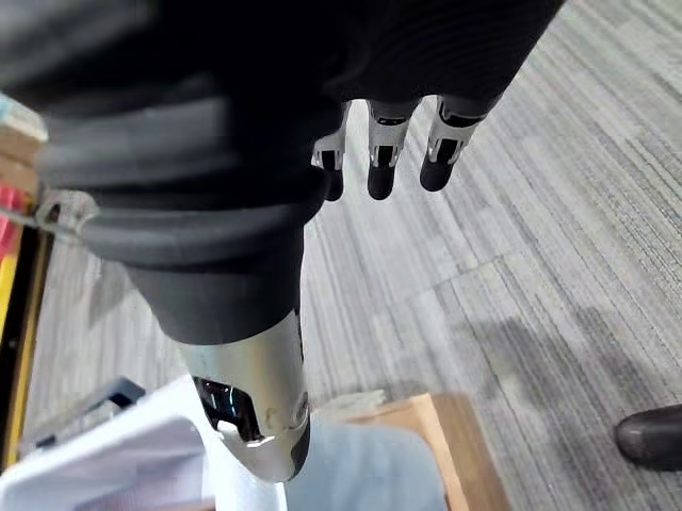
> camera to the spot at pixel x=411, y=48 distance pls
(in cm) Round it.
6 centimetres
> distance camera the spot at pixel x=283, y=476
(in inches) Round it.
3 inches
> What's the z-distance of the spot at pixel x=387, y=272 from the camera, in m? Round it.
0.70 metres
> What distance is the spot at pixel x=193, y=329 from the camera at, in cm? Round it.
6 centimetres
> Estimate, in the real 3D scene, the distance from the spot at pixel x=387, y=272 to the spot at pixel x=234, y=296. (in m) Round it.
0.65 metres
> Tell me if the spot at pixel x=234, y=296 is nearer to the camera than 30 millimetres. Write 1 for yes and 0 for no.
0
